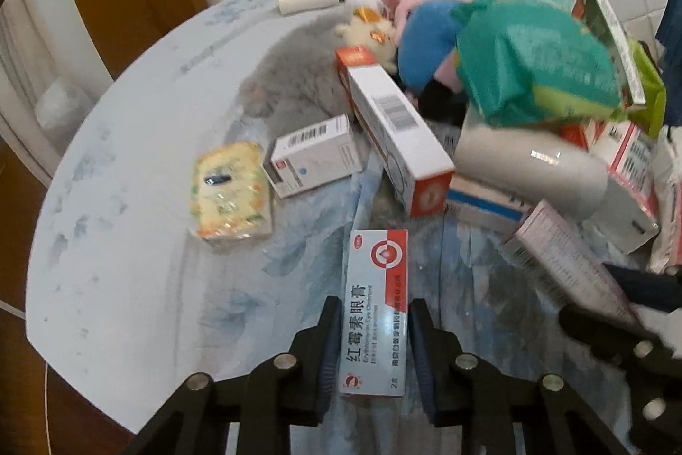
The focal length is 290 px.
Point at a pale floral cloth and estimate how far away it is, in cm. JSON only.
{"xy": [136, 243], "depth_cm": 19.4}
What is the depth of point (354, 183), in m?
0.196
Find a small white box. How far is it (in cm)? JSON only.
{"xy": [314, 156], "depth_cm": 18.0}
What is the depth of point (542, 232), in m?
0.113
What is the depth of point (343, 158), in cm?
18.7
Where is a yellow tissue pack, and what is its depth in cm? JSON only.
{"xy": [231, 191], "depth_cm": 18.8}
